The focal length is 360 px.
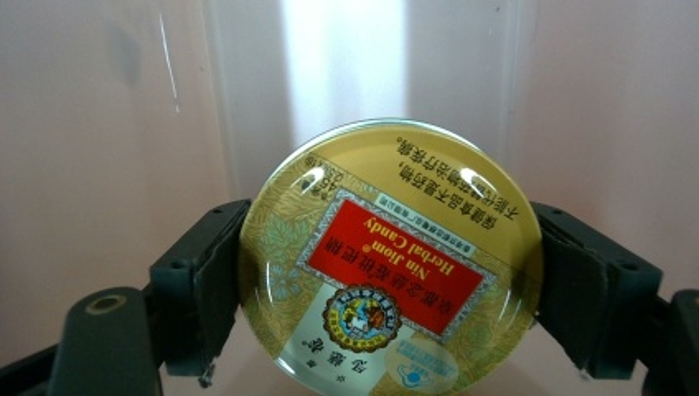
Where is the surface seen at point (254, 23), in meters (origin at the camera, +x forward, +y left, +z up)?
(0.163, 0.043, 0.079)

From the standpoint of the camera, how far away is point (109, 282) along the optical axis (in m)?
0.20

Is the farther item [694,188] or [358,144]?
[694,188]

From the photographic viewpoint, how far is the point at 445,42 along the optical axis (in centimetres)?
16.6

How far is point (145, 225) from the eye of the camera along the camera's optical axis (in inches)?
7.46

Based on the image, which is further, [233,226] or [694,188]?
[694,188]

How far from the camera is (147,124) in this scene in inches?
6.90

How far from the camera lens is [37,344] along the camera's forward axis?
0.683 feet

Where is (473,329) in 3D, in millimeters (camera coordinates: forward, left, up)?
(72, -25, -27)

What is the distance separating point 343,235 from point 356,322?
1.9cm

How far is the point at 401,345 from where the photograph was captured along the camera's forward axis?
0.07 meters

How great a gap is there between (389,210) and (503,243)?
0.075 feet

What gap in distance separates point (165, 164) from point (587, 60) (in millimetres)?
212

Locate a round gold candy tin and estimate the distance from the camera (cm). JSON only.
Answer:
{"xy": [393, 261], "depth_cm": 6.9}

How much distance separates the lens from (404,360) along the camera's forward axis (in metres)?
0.07

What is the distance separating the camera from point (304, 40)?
0.544 ft

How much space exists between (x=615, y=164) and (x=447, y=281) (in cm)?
16.7

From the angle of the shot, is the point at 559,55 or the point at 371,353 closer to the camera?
the point at 371,353
